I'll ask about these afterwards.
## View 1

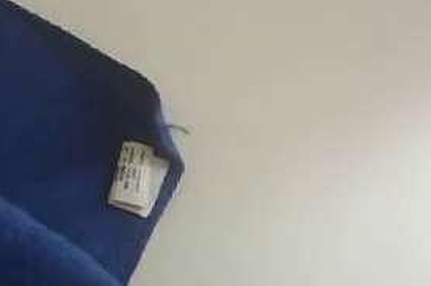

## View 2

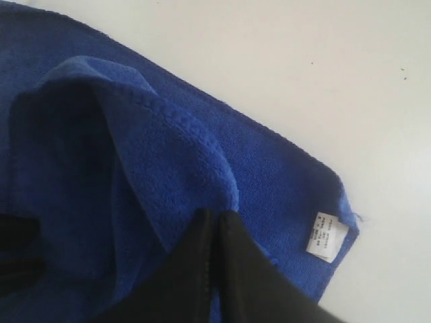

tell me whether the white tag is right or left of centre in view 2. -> right
